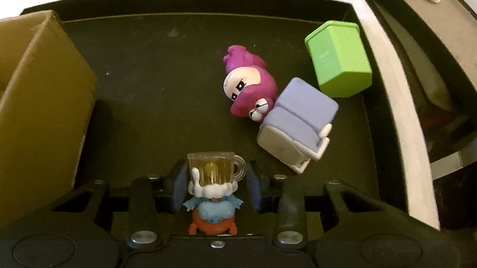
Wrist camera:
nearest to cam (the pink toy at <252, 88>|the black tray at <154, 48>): pink toy
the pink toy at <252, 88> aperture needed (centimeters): 3.9
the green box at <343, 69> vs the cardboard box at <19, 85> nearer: cardboard box
